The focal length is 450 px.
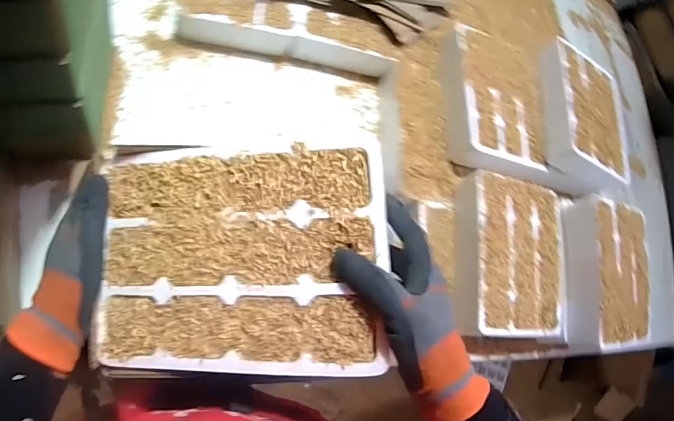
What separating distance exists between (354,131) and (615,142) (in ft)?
1.664

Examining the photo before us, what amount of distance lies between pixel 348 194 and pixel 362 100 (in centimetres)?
49.1

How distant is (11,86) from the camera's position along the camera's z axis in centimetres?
37.6

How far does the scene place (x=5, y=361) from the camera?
0.244 meters

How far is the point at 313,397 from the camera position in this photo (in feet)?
4.676

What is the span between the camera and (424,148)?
0.711m

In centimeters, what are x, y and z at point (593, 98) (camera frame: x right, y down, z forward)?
(49.2, -21.9, 74.4)

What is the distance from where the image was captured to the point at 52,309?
28.1cm

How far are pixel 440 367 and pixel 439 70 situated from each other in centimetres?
62.3

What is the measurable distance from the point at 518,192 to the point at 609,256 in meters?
0.191

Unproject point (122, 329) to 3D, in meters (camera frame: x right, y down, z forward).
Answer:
(-0.172, 0.095, 0.329)

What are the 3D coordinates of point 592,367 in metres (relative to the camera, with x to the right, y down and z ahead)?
(1.471, 0.831, 2.145)

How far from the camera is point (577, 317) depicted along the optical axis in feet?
2.166

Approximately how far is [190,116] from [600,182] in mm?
956

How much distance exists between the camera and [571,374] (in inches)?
81.94

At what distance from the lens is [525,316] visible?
64.7 centimetres

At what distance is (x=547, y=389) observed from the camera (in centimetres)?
199.4
